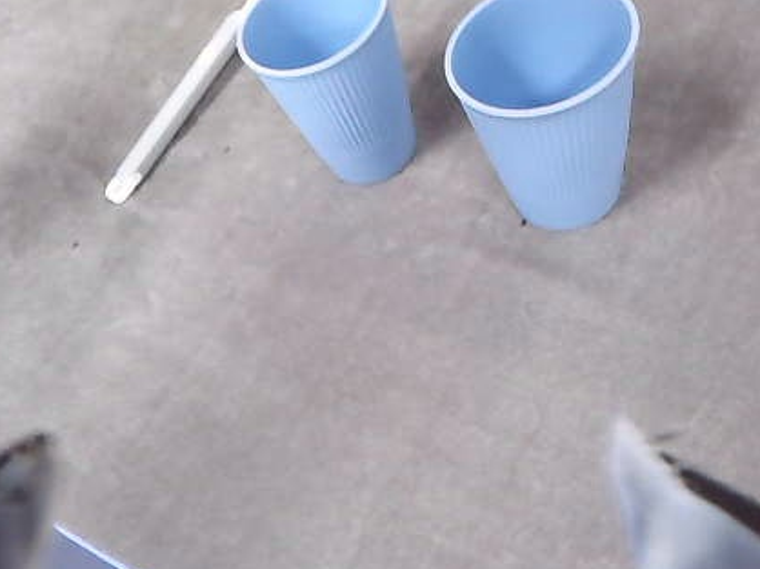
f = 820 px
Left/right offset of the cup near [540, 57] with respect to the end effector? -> 0.098 m to the right.
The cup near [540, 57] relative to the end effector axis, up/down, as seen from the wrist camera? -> Around 0.037 m up, I think.
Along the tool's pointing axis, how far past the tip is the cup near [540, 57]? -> Looks like 0.307 m.
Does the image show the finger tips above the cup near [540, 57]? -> No.
